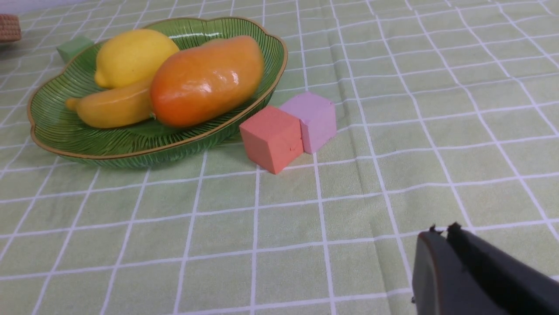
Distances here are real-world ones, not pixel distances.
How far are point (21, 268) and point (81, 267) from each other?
4.8 cm

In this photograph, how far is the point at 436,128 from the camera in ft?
1.101

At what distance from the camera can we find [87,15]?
2.173 feet

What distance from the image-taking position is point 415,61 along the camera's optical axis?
42.1 centimetres

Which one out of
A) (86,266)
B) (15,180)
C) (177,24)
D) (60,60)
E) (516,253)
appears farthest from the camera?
(60,60)

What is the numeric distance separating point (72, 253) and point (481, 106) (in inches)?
13.85

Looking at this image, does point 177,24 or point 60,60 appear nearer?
point 177,24

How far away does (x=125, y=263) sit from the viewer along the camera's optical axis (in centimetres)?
27.7

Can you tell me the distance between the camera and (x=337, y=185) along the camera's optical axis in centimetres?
30.3

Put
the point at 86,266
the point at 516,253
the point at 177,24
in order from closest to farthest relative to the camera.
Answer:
the point at 516,253
the point at 86,266
the point at 177,24

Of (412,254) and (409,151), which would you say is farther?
(409,151)

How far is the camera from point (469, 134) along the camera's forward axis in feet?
1.065

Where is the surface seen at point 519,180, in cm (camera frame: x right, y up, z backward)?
(16.4, -1.2, -28.4)

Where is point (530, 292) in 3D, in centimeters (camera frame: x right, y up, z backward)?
(4.9, -2.6, -8.1)

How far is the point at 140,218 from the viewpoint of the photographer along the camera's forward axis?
1.005ft

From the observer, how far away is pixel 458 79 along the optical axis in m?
0.385

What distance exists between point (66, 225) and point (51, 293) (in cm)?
6.2

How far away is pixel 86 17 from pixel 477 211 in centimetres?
66.5

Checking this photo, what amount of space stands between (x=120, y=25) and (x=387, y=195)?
0.519m

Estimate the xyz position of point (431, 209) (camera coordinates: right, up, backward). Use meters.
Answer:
(0.099, -0.031, -0.275)

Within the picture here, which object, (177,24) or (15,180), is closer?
(15,180)

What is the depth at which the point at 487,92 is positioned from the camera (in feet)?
1.194

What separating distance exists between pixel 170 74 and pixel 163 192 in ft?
0.327
